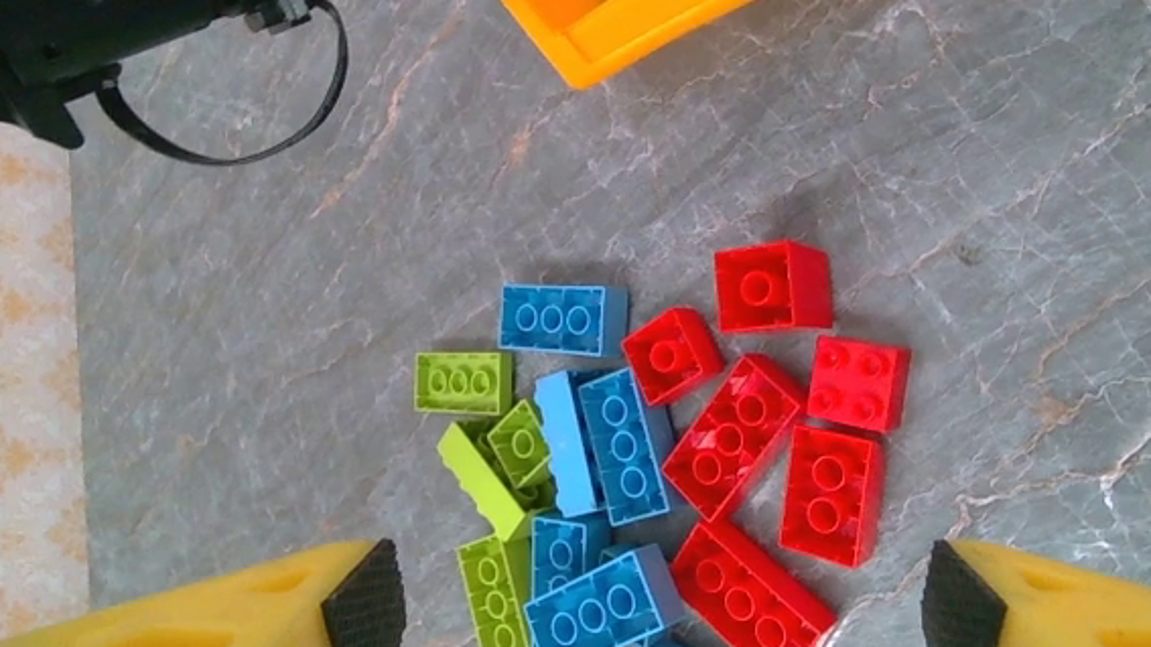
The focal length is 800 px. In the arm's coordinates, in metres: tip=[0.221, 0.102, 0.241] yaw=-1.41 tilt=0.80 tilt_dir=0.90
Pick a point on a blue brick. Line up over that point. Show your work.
Blue brick: at (543, 319)
Going straight down, the gripper lands at: (1027, 433)
Offset right in the image ≈ -0.206 m
Offset up in the image ≈ 0.046 m
Image right, in the arm's axes = (cos(yaw), sin(yaw)) = (cos(-1.41), sin(-1.41)) = (0.160, -0.987)
Image up, in the arm's axes = (-sin(yaw), cos(yaw)) = (0.987, 0.160)
Move = offset right × image right + offset up × image up = -0.206 × (0.160, -0.987) + 0.046 × (0.987, 0.160) = (0.012, 0.211) m
Goal = tip + move = (0.221, 0.102) + (0.012, 0.211) = (0.233, 0.313) m
Length of the move = √(0.012² + 0.211²) = 0.211 m
Lined up before moving (within 0.02 m)? 0.211 ≥ 0.02, so no
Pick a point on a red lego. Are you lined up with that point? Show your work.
Red lego: at (774, 284)
Going straight down, the gripper lands at: (1027, 433)
Offset right in the image ≈ -0.078 m
Offset up in the image ≈ 0.054 m
Image right, in the arm's axes = (cos(yaw), sin(yaw)) = (cos(-1.41), sin(-1.41)) = (0.160, -0.987)
Image up, in the arm's axes = (-sin(yaw), cos(yaw)) = (0.987, 0.160)
Move = offset right × image right + offset up × image up = -0.078 × (0.160, -0.987) + 0.054 × (0.987, 0.160) = (0.041, 0.086) m
Goal = tip + move = (0.221, 0.102) + (0.041, 0.086) = (0.262, 0.188) m
Length of the move = √(0.041² + 0.086²) = 0.095 m
Lined up (within 0.02 m)? 0.095 ≥ 0.02, so no
